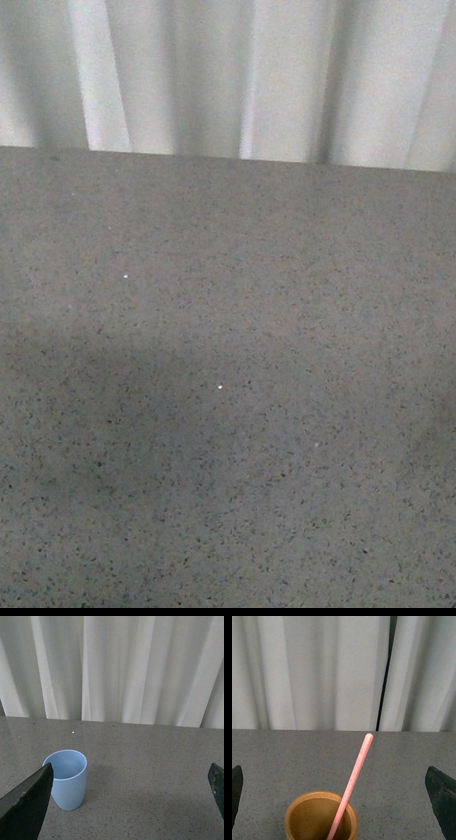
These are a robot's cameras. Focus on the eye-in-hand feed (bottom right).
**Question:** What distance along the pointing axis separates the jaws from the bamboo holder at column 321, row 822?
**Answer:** Approximately 4.6 in

